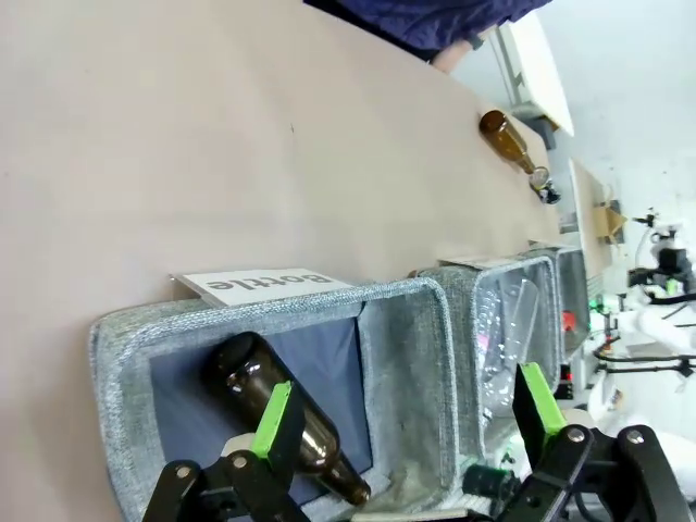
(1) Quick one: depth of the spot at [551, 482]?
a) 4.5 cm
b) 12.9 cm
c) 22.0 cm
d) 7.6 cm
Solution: d)
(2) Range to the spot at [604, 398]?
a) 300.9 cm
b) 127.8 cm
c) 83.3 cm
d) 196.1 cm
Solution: d)
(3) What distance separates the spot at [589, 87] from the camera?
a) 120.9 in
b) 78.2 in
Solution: a)
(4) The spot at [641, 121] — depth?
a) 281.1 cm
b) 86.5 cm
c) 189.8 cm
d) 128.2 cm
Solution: a)
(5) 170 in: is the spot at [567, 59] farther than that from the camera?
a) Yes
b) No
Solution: b)
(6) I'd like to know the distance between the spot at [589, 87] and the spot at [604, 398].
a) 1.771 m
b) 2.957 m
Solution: b)
